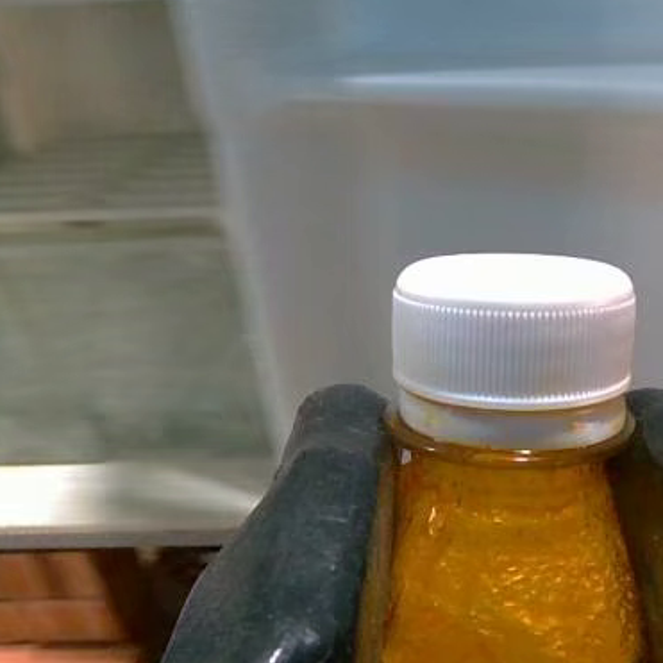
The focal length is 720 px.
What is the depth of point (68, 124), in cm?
82.6
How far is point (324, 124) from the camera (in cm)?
29.7
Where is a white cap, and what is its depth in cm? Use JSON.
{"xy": [517, 333], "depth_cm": 7.1}
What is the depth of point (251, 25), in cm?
28.9
